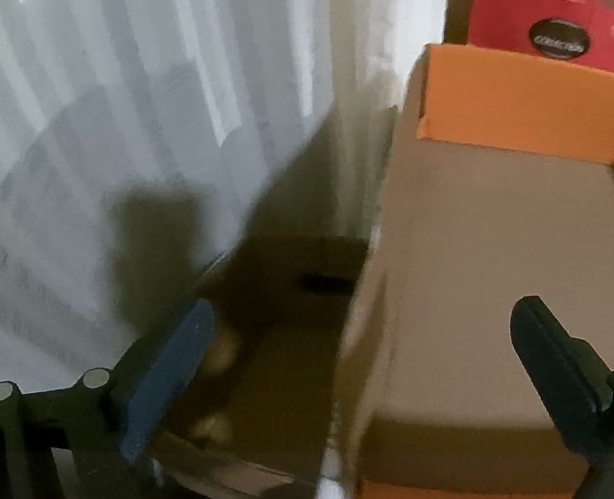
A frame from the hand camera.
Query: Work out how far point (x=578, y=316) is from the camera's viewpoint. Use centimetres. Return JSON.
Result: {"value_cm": 20.3}
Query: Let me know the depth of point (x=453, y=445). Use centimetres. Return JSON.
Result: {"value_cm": 18.1}
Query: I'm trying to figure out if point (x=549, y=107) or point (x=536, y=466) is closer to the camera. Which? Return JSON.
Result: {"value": "point (x=536, y=466)"}
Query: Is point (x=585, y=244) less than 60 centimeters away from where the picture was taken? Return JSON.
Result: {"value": true}
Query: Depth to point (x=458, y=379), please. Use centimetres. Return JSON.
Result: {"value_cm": 20.2}
